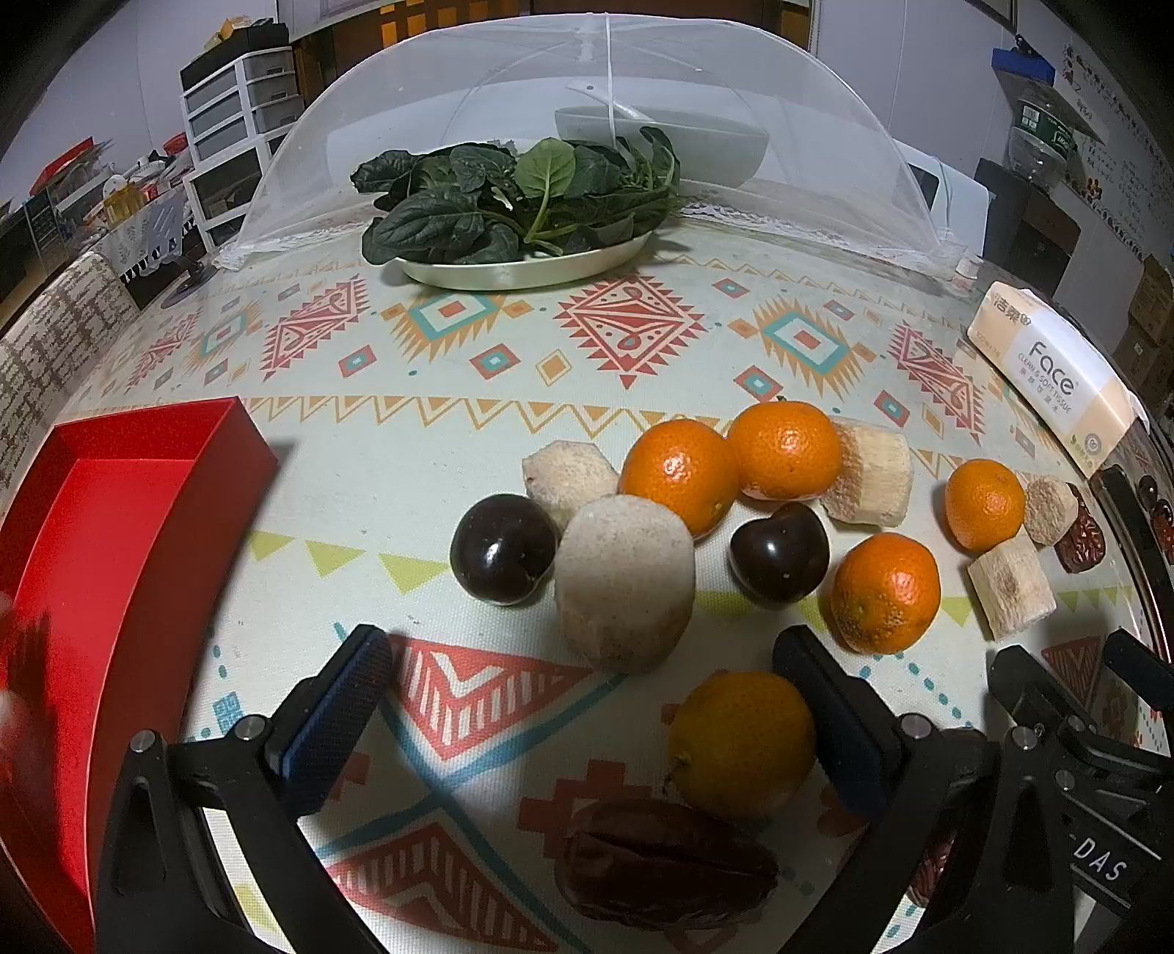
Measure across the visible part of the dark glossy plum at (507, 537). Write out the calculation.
Actual span ≈ 2.9 cm
Edges: (482, 601), (524, 496)
Span in the image = sqrt((524 - 482)^2 + (601 - 496)^2) = 113 px
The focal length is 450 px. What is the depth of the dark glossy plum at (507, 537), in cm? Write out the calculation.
Distance = focal length * actual span / span in the image = 450 * 2.9 / 113 = 11.5 cm
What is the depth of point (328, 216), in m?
0.31
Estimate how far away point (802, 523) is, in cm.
10.9
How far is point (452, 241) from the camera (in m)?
0.20
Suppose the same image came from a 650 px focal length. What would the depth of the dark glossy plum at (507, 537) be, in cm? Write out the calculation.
Distance = focal length * actual span / span in the image = 650 * 2.9 / 113 = 16.7 cm
